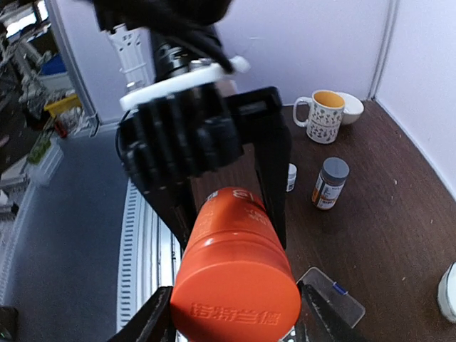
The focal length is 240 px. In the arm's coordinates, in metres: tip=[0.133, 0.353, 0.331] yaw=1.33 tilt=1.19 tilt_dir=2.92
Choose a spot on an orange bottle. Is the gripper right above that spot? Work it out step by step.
Orange bottle: at (236, 292)
Where the gripper would land: (235, 298)
Offset right in the picture ≈ 0.001 m
Offset up in the picture ≈ -0.002 m
Picture right, in the arm's axes = (cos(yaw), sin(yaw)) = (cos(1.33), sin(1.33)) = (0.238, 0.971)
Picture up, in the arm's axes = (-sin(yaw), cos(yaw)) = (-0.971, 0.238)
Move = offset right * picture right + offset up * picture up = 0.001 * (0.238, 0.971) + (-0.002) * (-0.971, 0.238) = (0.002, 0.000) m
Target = tip + move = (0.133, 0.353) + (0.002, 0.000) = (0.135, 0.353) m
Length of the move = sqrt(0.002^2 + 0.000^2) = 0.002 m
Lined up (within 0.02 m)? 0.002 < 0.02, so yes
